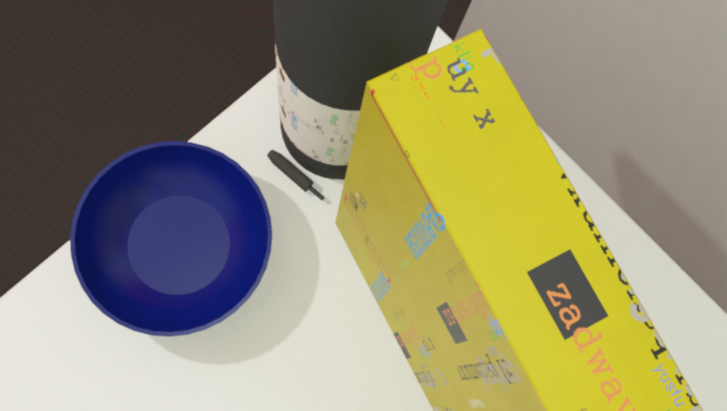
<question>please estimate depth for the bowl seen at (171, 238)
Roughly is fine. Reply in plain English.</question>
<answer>From where the picture was taken, the bowl seen at (171, 238) is about 592 mm away.</answer>
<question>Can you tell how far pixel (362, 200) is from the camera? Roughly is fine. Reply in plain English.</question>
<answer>The z-distance from the camera to pixel (362, 200) is 464 mm.</answer>
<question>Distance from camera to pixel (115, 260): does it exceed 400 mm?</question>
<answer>Yes</answer>
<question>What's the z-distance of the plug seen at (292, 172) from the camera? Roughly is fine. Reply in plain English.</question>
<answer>The plug seen at (292, 172) is at a depth of 604 mm.</answer>
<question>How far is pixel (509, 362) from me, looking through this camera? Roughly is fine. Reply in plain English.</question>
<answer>In camera coordinates, pixel (509, 362) has a depth of 327 mm.</answer>
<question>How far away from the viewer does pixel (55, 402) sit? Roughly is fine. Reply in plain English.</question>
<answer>The camera is separated from pixel (55, 402) by 565 mm.</answer>
